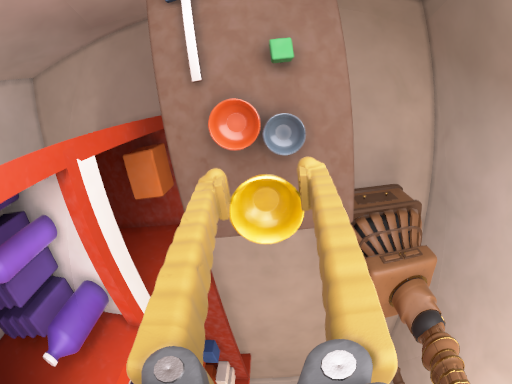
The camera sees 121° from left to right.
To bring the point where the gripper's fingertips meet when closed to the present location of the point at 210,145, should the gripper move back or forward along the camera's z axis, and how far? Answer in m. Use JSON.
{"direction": "forward", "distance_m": 0.380}

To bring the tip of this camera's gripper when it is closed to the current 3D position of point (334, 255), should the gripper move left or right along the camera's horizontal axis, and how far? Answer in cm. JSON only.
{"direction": "right", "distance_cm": 2.6}

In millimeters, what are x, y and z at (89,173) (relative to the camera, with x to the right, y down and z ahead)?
(-415, -46, 506)

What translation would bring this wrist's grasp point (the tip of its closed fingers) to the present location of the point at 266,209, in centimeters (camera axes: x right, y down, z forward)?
(0.5, 2.7, 4.0)

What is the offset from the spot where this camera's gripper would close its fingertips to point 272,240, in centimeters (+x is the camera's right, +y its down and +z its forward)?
(1.1, 5.9, 1.9)

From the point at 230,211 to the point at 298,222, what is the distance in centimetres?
7.0

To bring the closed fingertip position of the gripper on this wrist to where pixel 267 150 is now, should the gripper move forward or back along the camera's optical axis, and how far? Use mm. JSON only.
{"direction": "forward", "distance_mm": 379}

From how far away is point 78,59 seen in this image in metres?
1.200

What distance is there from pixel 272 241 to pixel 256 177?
73mm

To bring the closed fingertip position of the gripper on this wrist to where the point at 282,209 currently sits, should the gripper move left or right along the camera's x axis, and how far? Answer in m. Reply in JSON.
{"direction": "right", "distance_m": 0.023}

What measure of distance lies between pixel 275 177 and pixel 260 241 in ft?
0.238

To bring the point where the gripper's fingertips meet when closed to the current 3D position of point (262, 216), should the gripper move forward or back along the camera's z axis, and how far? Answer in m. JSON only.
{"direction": "forward", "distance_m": 0.040}

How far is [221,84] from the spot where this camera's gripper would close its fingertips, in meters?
0.421

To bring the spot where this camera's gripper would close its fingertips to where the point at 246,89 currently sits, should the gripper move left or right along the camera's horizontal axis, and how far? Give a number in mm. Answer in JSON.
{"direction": "left", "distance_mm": 30}

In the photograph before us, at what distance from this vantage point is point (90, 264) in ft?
1.905

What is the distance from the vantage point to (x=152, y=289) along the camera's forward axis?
778 millimetres

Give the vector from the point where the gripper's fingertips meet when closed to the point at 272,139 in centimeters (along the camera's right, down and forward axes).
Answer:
(3.4, -12.2, 35.5)

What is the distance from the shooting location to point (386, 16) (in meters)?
1.056

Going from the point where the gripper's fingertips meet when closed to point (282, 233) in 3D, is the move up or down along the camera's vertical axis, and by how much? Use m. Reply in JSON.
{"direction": "down", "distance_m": 0.052}

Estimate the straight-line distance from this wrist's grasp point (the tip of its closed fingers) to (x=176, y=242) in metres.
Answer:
0.124
